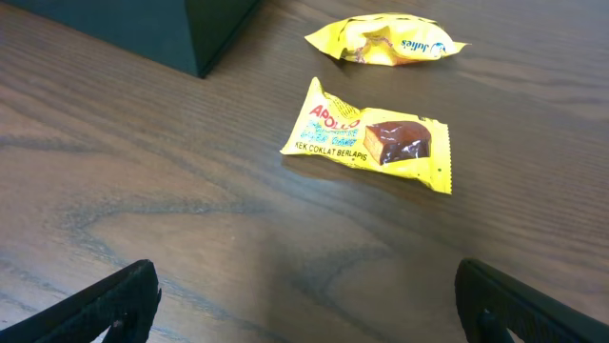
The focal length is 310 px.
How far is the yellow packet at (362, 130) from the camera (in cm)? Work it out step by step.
Real size ≈ 10.2 cm
Edges: (299, 115), (449, 152)
Size in pixels = sqrt((449 - 299)^2 + (152 - 115)^2) = 154 px
Distance from the camera = focal length * real size / size in pixels = 310 * 10.2 / 154 = 20.5 cm
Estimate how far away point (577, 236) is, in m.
0.211
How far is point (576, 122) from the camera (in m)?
0.264
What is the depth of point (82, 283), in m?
0.157
